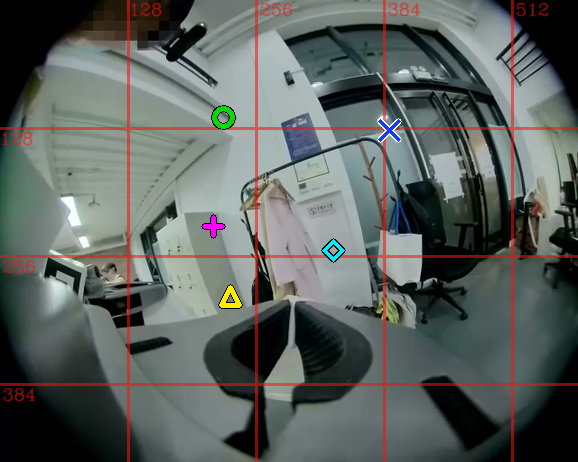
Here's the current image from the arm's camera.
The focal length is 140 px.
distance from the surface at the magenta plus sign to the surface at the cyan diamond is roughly 1.39 m
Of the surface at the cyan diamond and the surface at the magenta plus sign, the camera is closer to the surface at the cyan diamond.
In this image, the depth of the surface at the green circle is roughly 1.24 m.
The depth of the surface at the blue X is 1.23 m.
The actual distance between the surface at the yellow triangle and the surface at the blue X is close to 2.85 m.
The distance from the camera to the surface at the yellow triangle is 1.51 m.
